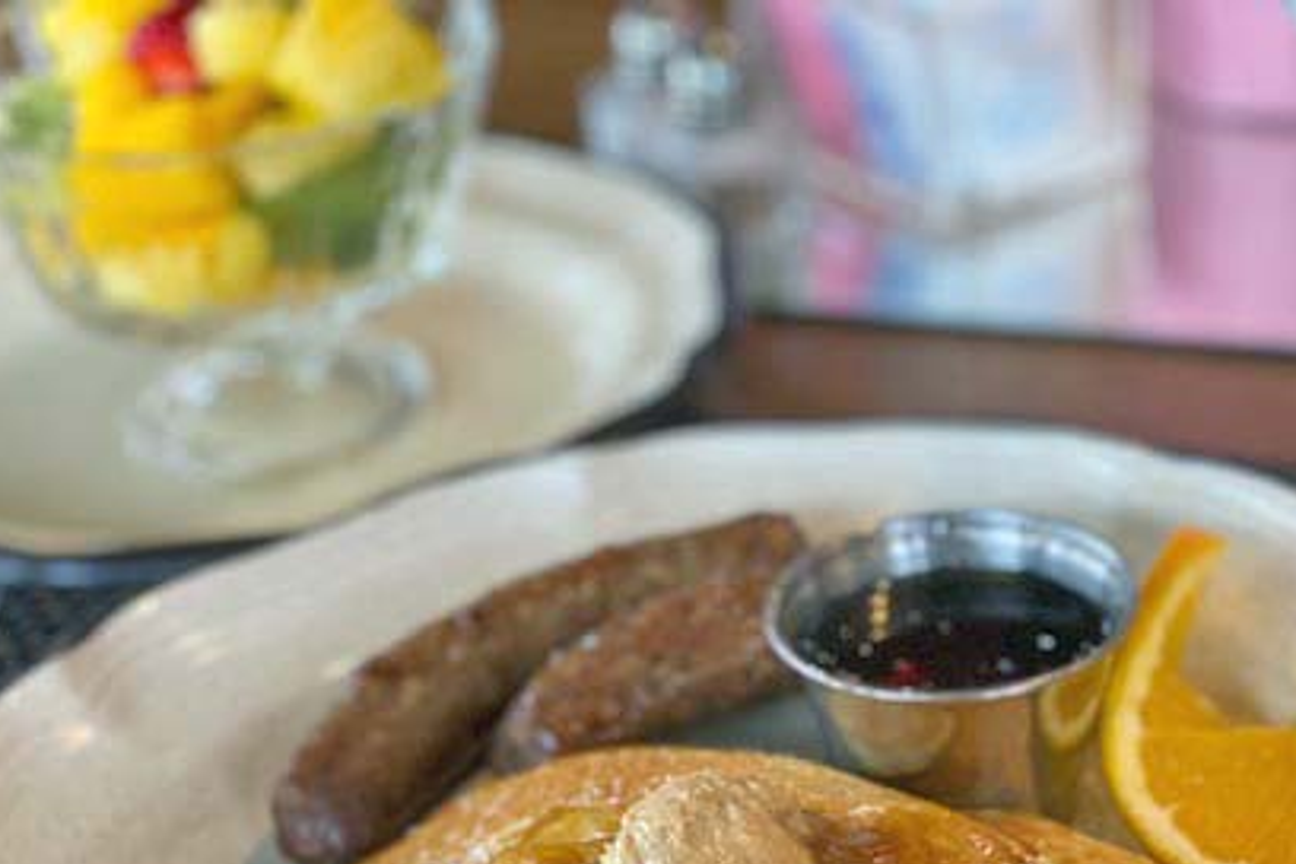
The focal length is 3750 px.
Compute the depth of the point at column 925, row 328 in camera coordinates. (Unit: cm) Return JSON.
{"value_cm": 76.7}

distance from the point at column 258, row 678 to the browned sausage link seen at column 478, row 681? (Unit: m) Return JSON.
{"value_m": 0.041}

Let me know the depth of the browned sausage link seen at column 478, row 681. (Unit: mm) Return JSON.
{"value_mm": 619}

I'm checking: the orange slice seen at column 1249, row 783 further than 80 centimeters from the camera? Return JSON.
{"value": false}

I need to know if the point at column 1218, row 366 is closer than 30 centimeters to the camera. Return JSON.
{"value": false}

